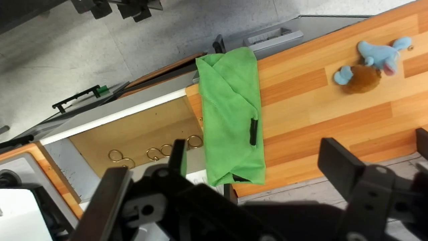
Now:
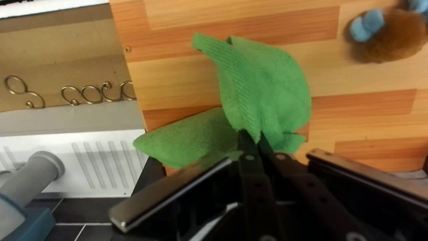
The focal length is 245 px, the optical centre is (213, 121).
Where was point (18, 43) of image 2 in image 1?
[116, 127]
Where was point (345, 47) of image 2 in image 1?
[335, 88]
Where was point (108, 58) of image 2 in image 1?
[177, 124]
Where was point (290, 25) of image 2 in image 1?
[298, 83]
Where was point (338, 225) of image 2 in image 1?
on the gripper
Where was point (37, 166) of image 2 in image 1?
hidden
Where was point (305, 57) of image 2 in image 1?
[312, 99]
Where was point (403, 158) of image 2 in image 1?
[400, 146]
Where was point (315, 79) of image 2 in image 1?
[322, 110]
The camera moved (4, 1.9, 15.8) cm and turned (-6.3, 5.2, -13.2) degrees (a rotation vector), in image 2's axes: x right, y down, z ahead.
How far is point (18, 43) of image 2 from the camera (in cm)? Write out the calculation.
Match in image 1: (116, 127)
Lens distortion: small
Corrected for the turn = (116, 127) rotated by (6.3, -5.2, 13.2) degrees = (93, 74)
Shift in x = 93 - 18 = 75 px
Pixels from centre = 93 - 213 = -120 px
Depth = (focal length * move right - pixels from centre * move ahead) / shift = (245 * 4 - (-120) * 15.8) / 75 = (980 - (-1896)) / 75 = 2876 / 75 = 38.3 cm
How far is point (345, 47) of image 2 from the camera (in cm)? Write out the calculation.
Match in image 1: (335, 88)
Lens distortion: small
Corrected for the turn = (335, 88) rotated by (6.3, -5.2, 13.2) degrees = (317, 88)
Shift in y = 88 - 47 = 41 px
Pixels from centre = 88 - 121 = -33 px
Depth = (focal length * move down - pixels from centre * move ahead) / shift = (245 * 1.9 - (-33) * 15.8) / 41 = (465.5 - (-521.4)) / 41 = 986.9 / 41 = 24.1 cm
